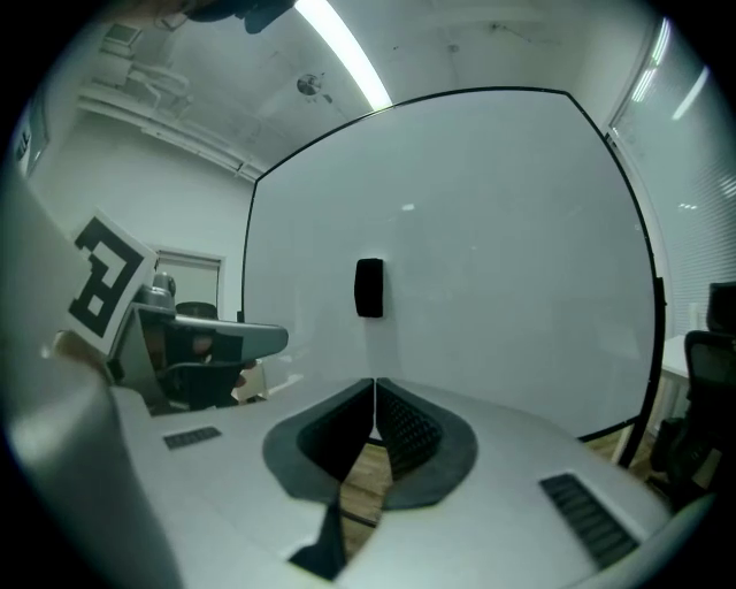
The camera depth at pixel (243, 197) is 183 cm.
The straight-line distance between the eraser at (368, 287) and pixel (290, 205) is 40 cm.
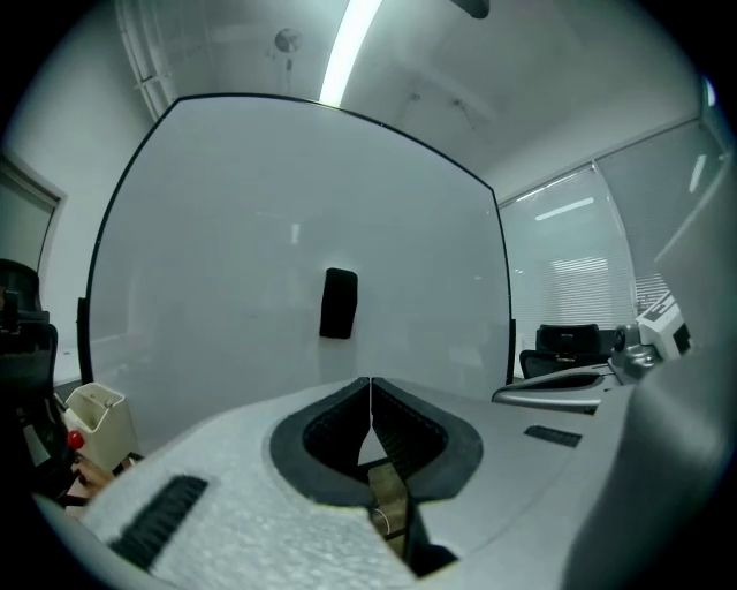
The camera depth at pixel (285, 323) is 26 cm.
The straight-line distance between pixel (499, 255) and the eraser at (337, 303) is 62 cm.
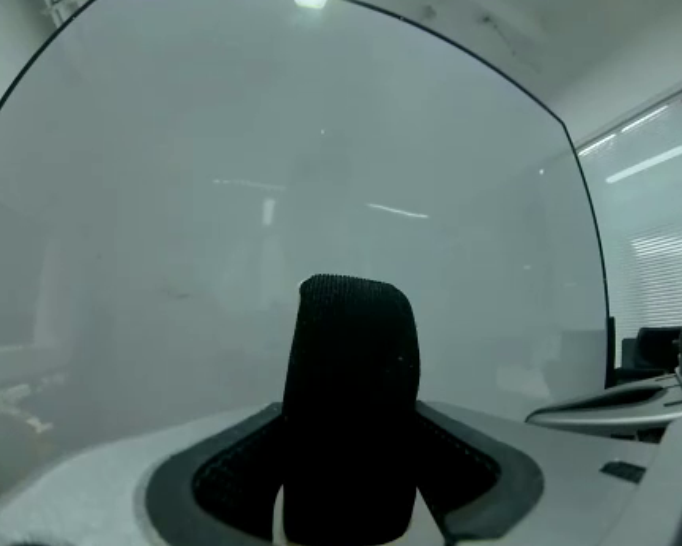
The camera depth at the eraser at (348, 407) is 9 cm.
The straight-line distance between pixel (507, 260) and the eraser at (348, 407) is 29 cm.
